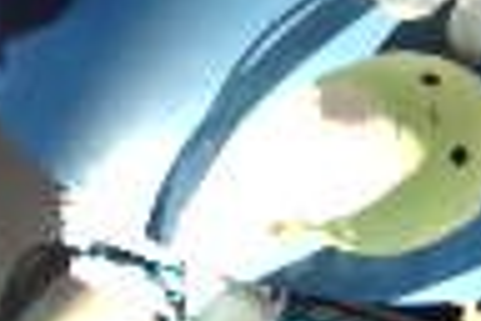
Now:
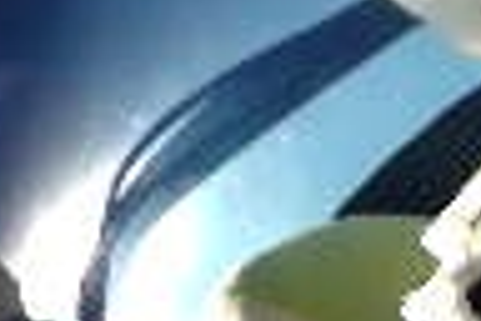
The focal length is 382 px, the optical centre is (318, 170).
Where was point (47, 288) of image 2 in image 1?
[111, 201]
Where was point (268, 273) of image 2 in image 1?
[322, 81]
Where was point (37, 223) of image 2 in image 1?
[117, 146]
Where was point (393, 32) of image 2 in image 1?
out of view
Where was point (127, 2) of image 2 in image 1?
out of view
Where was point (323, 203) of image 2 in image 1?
hidden
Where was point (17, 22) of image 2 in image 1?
out of view
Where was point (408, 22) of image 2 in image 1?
out of view
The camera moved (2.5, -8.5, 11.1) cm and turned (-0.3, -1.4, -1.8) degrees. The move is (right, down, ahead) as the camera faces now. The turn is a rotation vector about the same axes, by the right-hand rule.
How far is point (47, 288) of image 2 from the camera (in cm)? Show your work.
Same point in image 1: (111, 201)
Lens distortion: too large to triangulate
Estimated depth ≈ 30.5 cm
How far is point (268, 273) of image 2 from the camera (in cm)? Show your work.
Same point in image 1: (322, 81)
Lens distortion: small
With the camera's turn undone = (322, 81) rotated by (0.3, 1.4, 1.8) degrees = (334, 79)
Shift in y = 79 - 273 = -194 px
Pixels from centre = 79 - 170 = -91 px
Depth = (focal length * move down - pixels from centre * move ahead) / shift = (382 * (-8.5) - (-91) * 11.1) / (-194) = (-3247 - (-1010.1)) / (-194) = -2236.9 / (-194) = 11.5 cm
